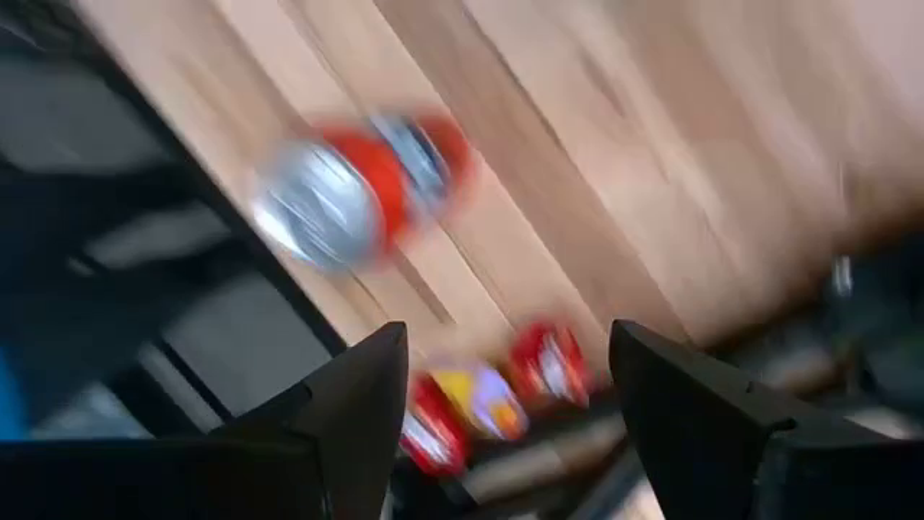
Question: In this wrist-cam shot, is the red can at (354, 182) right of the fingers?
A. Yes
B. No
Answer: B

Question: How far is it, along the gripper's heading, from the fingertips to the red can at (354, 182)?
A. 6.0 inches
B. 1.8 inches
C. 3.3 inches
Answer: C

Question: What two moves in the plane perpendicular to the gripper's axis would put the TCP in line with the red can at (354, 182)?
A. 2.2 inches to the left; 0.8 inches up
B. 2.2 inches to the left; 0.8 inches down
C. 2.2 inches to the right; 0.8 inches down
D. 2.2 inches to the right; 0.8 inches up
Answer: A

